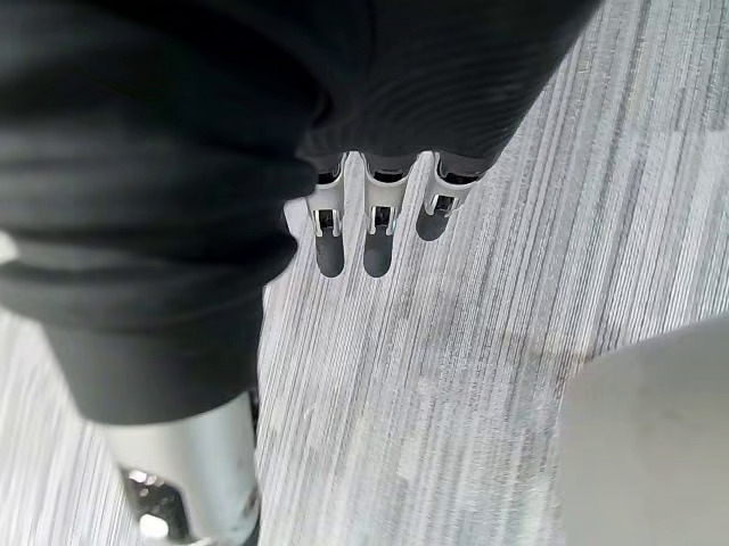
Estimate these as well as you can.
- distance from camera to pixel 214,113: 4.6 cm
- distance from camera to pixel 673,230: 41.2 cm
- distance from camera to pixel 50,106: 3.9 cm
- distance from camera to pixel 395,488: 54.6 cm
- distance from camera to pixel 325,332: 64.1 cm
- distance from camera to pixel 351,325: 61.4 cm
